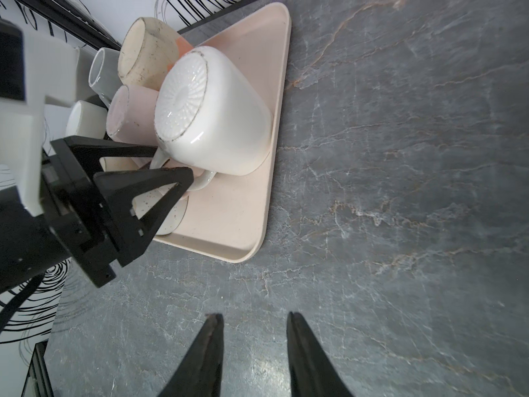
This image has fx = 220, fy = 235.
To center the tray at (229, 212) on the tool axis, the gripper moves 2.5 cm to the left and 3.9 cm down.
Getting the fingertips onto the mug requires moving 2.4 cm to the left, 6.3 cm up and 11.1 cm forward.
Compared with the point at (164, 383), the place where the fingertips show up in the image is higher.
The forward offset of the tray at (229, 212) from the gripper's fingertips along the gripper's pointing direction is 15.2 cm.
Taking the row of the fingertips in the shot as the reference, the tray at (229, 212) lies above it.
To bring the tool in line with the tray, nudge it left.
